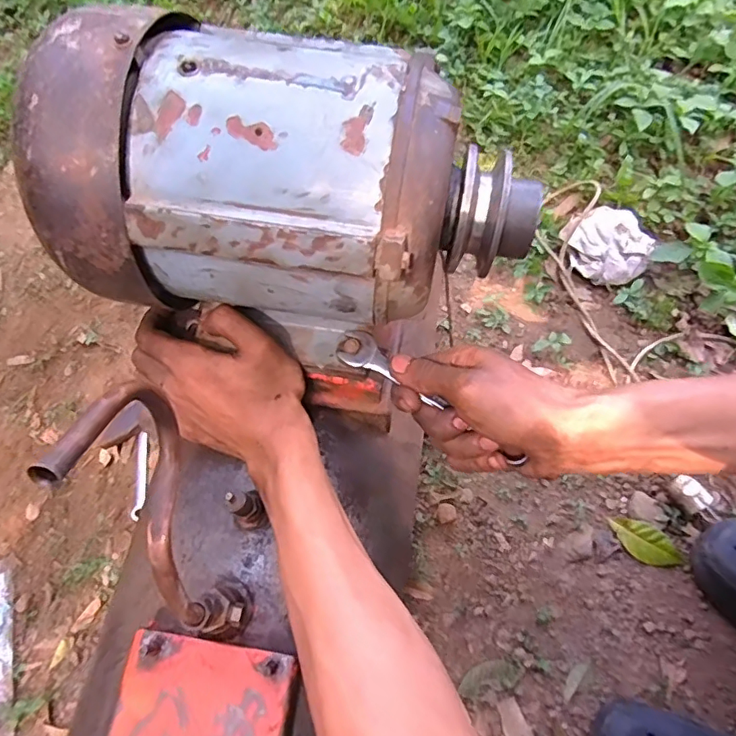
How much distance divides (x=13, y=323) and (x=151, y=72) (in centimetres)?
68.7

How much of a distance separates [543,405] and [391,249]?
5.07 inches

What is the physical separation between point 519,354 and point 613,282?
0.183 meters

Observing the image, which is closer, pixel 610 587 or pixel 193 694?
pixel 193 694

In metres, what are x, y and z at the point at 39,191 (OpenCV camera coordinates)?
(-0.162, -0.087, 0.260)

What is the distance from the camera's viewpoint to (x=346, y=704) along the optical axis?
24.3 centimetres

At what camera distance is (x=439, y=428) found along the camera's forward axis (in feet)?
1.099

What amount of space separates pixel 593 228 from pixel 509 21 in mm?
443

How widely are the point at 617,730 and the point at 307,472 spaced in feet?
1.536

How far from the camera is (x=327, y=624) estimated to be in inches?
10.67

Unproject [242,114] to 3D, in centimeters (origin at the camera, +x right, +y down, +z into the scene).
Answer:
(-6.0, -12.2, 25.4)

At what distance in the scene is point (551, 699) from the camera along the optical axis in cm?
58.6

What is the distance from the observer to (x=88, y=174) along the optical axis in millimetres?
255

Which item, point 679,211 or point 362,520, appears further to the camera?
point 679,211

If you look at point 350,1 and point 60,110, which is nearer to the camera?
point 60,110

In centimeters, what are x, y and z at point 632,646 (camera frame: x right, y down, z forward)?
(30.2, 31.7, 60.5)

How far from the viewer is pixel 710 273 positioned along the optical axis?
0.715 metres

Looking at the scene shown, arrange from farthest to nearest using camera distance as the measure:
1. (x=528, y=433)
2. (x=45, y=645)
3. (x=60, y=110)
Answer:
(x=45, y=645) > (x=528, y=433) > (x=60, y=110)

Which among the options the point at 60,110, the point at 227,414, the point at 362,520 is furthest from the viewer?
the point at 362,520

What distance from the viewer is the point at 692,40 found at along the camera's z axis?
894 mm

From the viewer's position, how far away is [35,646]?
614 millimetres

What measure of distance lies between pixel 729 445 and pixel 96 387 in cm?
73.8

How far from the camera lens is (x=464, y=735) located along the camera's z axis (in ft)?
0.799
